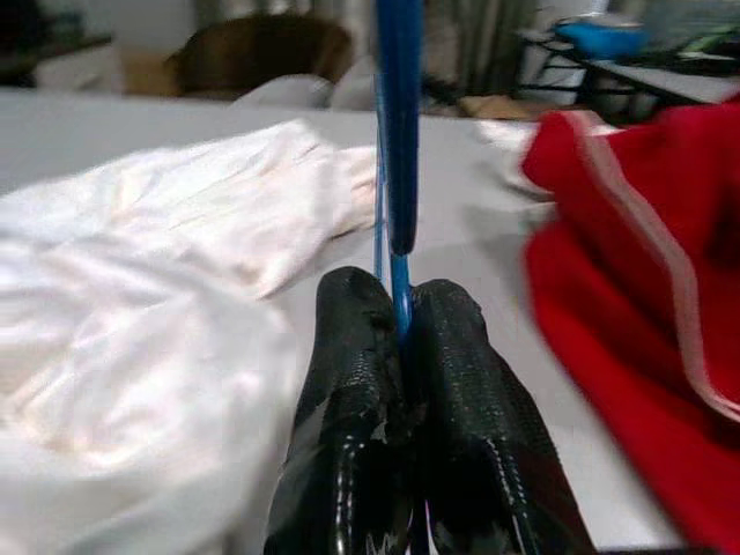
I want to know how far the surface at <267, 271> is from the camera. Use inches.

Roughly 11.6 inches.

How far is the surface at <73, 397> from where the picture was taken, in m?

Approximately 0.178 metres.

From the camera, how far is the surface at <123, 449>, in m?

About 0.172 metres from the camera.

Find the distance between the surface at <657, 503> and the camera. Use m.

The camera is 0.192 metres from the surface at <657, 503>.

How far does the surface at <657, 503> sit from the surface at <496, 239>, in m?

That's roughly 0.224 metres.

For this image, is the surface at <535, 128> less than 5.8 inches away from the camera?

No.

